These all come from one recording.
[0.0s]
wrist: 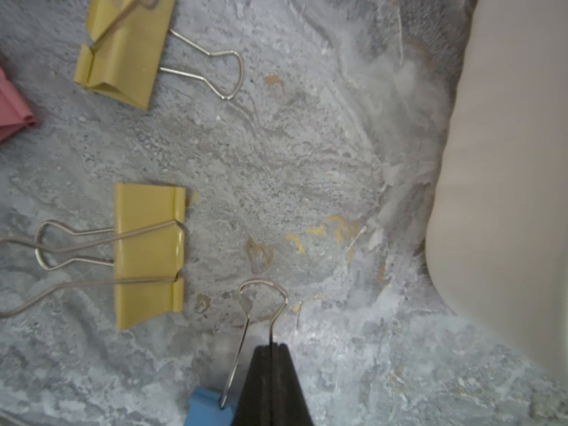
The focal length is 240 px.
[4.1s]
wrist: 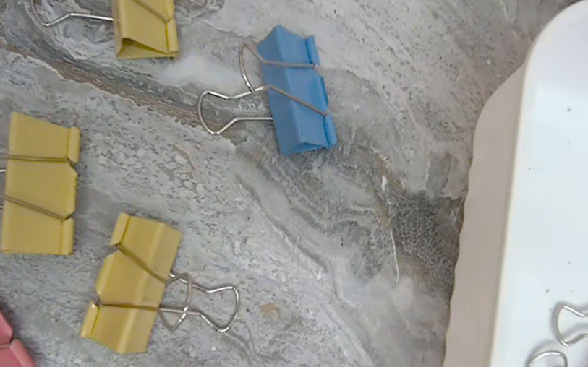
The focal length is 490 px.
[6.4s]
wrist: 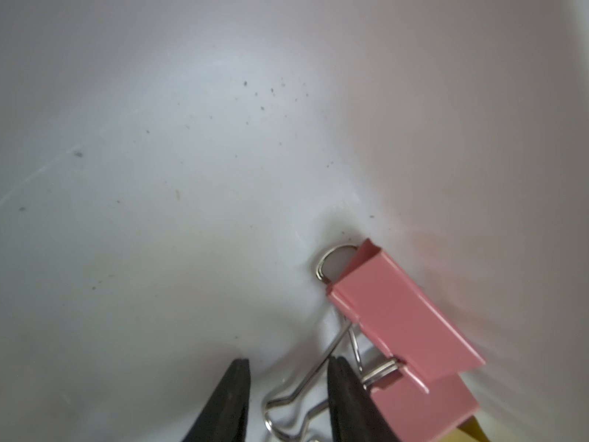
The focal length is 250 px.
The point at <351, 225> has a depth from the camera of 97 millimeters.
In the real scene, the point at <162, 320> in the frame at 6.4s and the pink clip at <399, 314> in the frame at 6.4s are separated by 83 millimeters, point to point.
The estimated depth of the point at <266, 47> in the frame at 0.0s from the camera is 105 millimeters.
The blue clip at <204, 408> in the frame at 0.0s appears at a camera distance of 103 millimeters.
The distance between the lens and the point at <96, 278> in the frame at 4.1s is 210 millimeters.
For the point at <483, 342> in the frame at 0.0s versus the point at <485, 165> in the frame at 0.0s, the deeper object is the point at <483, 342> in the frame at 0.0s.
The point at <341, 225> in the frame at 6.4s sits 96 millimeters from the camera.
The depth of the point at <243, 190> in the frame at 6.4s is 87 millimeters.
